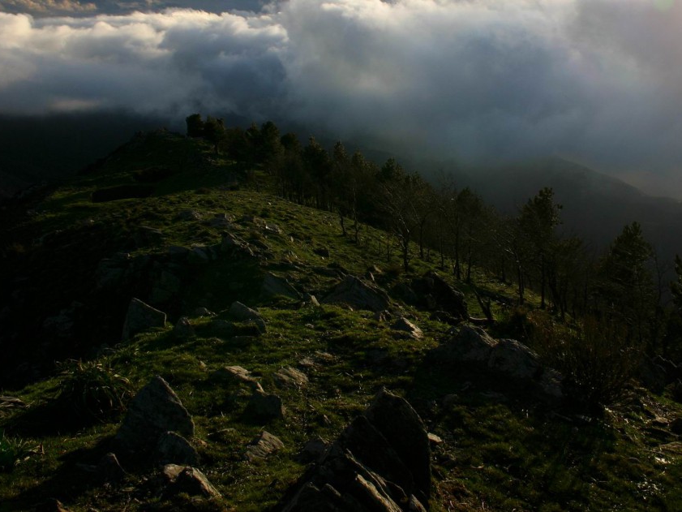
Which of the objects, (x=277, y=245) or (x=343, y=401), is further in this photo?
(x=277, y=245)

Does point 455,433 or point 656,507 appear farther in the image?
point 455,433

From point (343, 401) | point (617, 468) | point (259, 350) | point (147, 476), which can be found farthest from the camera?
point (259, 350)

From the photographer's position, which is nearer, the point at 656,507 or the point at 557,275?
the point at 656,507

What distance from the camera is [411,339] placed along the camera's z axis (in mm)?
20362

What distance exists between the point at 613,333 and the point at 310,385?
10.5m

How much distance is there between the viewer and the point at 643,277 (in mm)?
50010

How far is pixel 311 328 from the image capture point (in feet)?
69.6

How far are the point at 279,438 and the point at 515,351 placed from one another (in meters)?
9.24

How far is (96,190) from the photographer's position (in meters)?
80.0

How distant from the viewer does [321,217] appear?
6609 centimetres

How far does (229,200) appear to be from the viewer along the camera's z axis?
5997 centimetres

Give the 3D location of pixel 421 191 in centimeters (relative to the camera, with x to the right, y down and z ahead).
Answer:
(1093, -877, 6247)

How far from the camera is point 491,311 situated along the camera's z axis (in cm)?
3999

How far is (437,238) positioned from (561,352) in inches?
2129

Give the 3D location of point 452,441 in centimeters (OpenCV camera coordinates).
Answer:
(313, 519, 1286)

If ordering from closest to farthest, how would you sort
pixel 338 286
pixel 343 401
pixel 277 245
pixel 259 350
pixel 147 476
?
1. pixel 147 476
2. pixel 343 401
3. pixel 259 350
4. pixel 338 286
5. pixel 277 245

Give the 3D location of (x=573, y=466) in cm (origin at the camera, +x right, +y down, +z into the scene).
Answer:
(621, 565, 1185)

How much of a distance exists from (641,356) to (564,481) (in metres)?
6.25

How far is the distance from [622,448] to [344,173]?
6863 cm

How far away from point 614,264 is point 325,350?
4732cm

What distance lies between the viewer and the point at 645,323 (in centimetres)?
5105

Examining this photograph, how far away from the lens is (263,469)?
10526 millimetres
